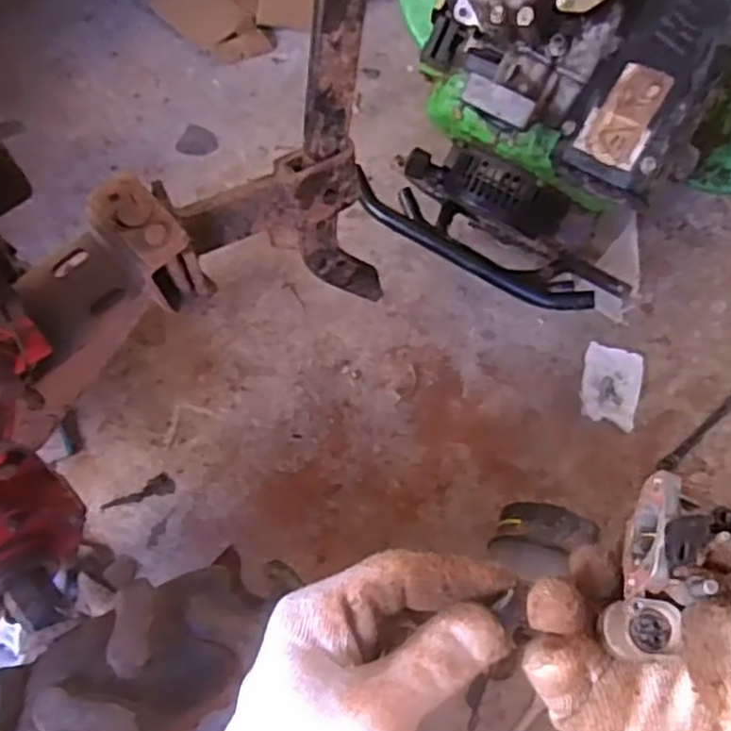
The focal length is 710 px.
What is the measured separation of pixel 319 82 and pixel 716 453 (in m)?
0.761

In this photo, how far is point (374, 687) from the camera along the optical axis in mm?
263

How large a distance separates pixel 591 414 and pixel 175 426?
565 millimetres

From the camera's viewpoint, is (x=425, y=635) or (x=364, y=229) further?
(x=364, y=229)

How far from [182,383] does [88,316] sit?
389mm

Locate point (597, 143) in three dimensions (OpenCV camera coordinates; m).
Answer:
(0.210, -0.197, 0.676)

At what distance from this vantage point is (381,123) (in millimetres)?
1254

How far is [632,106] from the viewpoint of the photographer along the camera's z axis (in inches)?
26.24

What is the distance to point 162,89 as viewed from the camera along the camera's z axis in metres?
1.218

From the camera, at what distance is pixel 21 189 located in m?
0.470

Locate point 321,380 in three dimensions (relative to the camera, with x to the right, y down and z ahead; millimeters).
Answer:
(-61, 24, 987)

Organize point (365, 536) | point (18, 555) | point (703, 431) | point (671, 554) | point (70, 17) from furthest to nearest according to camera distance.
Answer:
point (70, 17), point (703, 431), point (365, 536), point (18, 555), point (671, 554)

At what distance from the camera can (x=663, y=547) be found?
0.884 ft

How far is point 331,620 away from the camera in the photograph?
11.09 inches

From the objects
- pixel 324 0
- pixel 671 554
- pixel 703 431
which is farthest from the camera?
pixel 703 431

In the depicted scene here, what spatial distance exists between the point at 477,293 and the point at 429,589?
826 millimetres

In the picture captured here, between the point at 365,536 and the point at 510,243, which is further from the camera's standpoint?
the point at 510,243

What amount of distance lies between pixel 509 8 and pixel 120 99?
2.396ft

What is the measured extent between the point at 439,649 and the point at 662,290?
3.234ft

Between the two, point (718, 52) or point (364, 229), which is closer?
point (718, 52)

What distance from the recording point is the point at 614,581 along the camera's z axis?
29.6 centimetres

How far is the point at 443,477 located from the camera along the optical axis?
3.057 ft

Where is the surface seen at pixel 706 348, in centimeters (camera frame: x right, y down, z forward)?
(51.1, -2.2, 107.8)
